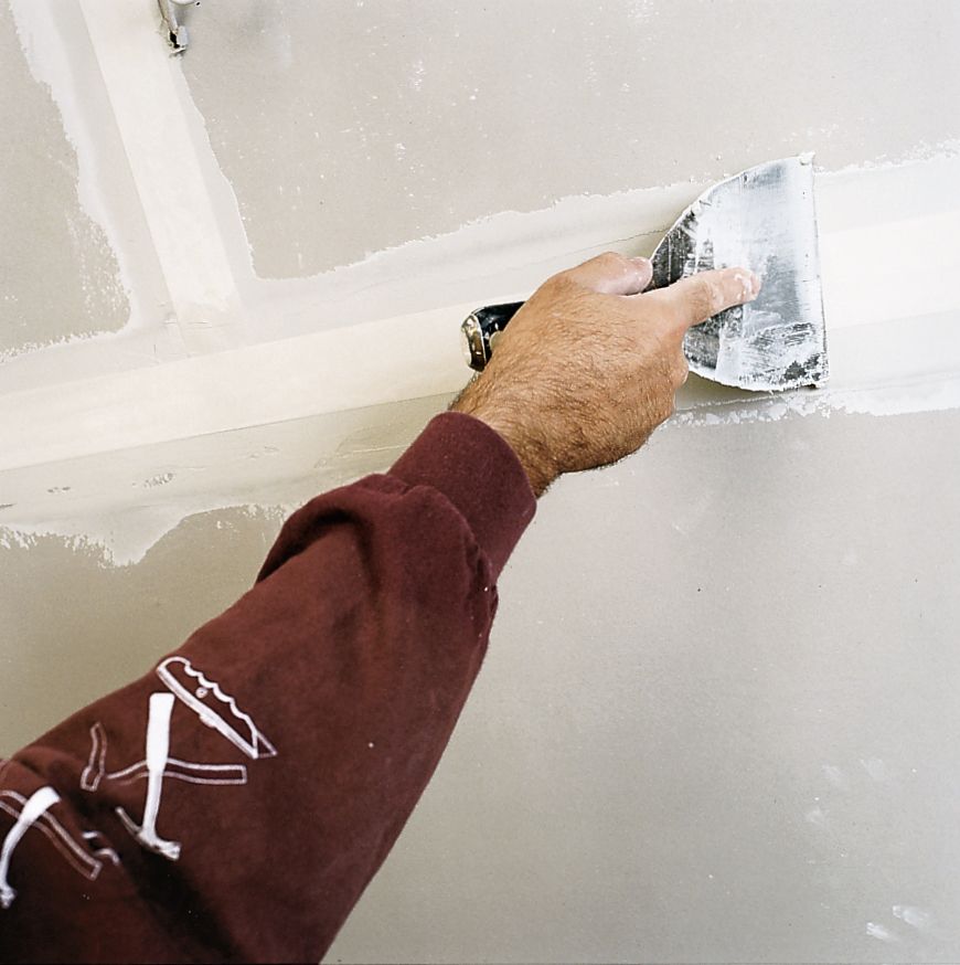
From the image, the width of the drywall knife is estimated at 5 in.
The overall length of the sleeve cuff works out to 3 in.
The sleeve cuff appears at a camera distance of 24 in.
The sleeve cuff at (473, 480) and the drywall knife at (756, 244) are 12 in apart.
